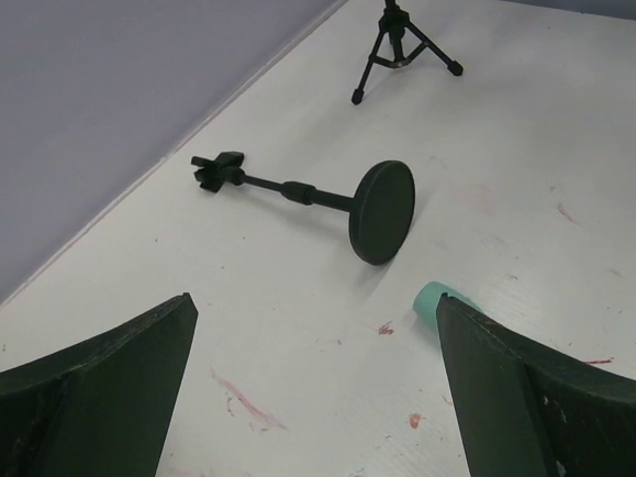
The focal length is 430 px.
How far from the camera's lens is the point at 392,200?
1.462 feet

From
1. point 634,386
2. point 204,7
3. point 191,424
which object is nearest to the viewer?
point 634,386

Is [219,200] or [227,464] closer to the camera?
[227,464]

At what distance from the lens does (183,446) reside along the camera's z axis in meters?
0.427

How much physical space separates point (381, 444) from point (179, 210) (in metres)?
0.426

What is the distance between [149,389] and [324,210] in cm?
44.6

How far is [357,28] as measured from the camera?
0.774m

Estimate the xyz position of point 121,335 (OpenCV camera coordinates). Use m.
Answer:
(-0.049, 0.024, 0.107)

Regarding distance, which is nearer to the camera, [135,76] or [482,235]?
[482,235]

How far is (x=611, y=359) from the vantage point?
0.360 meters

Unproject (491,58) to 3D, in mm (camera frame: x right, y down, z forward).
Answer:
(254, -263, 626)

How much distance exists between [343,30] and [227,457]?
0.707 meters

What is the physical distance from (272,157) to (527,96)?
0.359 meters

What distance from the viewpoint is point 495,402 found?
3.74 inches

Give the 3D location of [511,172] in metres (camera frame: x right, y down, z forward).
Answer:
(0.229, -0.079, 0.503)

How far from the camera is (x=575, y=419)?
0.207 ft

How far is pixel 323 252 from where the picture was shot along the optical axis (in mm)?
515

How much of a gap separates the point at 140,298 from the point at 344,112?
0.389 metres

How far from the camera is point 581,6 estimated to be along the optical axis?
2.116ft

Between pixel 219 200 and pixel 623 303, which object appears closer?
pixel 623 303

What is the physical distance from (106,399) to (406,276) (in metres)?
0.398

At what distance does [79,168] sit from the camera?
0.636 metres

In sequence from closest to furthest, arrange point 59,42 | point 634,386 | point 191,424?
point 634,386, point 191,424, point 59,42
